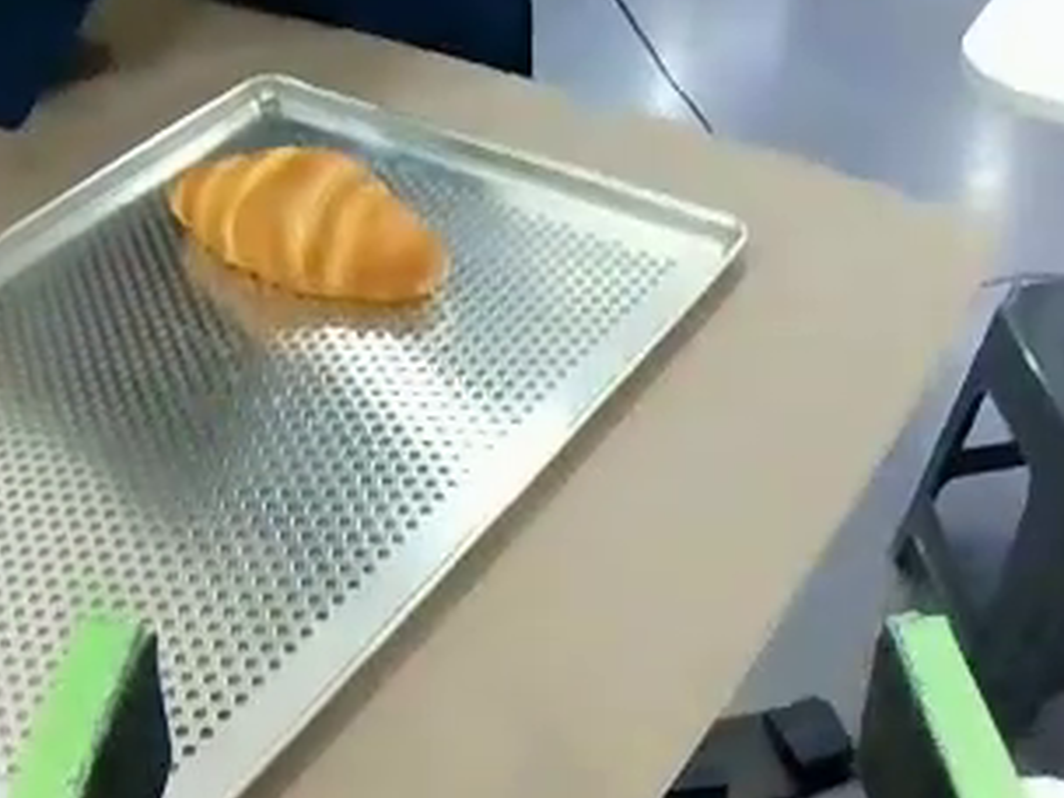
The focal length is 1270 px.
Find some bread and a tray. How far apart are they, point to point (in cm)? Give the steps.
Bread: at (306, 222), depth ≈ 53.4 cm
Tray: at (96, 418), depth ≈ 49.4 cm
Offset across the image ≈ 11.4 cm
Depth offset = 53.4 − 49.4 = 4.0 cm
Straight-line distance = √(offset across the image² + depth offset²) = √(11.4² + 4.0²) = 12.1 cm
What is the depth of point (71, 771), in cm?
10.2
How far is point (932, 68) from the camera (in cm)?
254.6
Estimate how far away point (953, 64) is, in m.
2.562
